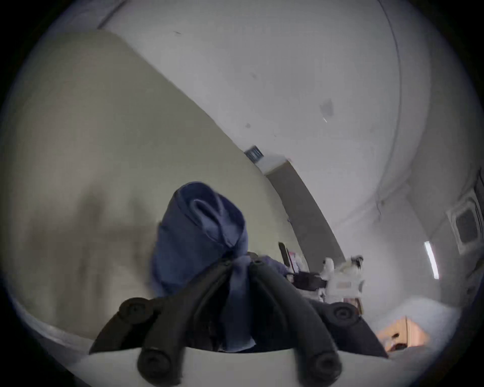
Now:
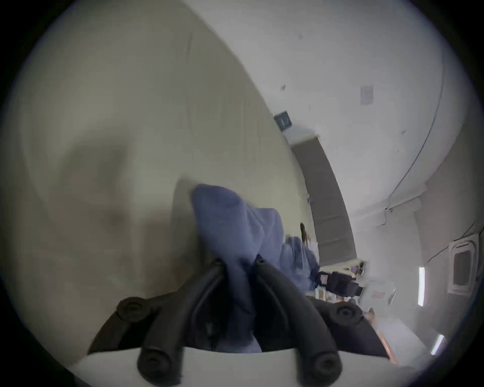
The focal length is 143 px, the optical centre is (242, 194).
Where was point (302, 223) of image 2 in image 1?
[280, 242]
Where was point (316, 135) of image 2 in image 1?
[287, 159]
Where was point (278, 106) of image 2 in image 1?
[247, 142]
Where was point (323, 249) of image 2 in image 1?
[310, 259]
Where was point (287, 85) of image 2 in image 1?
[250, 122]
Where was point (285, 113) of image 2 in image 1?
[254, 147]
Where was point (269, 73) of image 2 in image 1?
[230, 113]
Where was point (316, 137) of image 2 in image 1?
[287, 161]
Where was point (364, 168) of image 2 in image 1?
[343, 173]
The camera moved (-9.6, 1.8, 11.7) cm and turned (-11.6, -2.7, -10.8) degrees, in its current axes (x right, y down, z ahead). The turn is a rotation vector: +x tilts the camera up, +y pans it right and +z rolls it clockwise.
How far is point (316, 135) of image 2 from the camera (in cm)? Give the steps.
Same point in image 1: (287, 159)
Lens distortion: too large to triangulate
Depth by eye ≈ 125.2 cm
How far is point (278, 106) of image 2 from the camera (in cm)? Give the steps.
Same point in image 1: (247, 142)
Lens distortion: too large to triangulate
Depth by eye ≈ 102.5 cm
